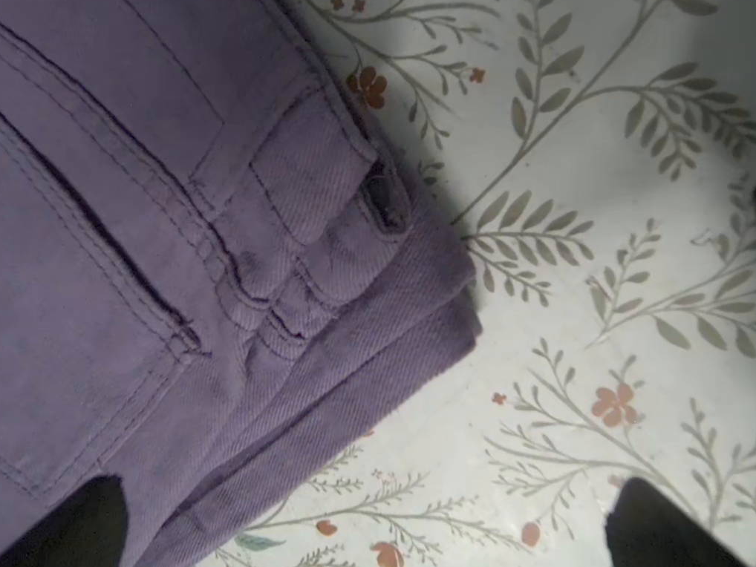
Query: fingertips to the purple denim garment at pixel (79, 246) under 0.093m? (Y/N)
Result: N
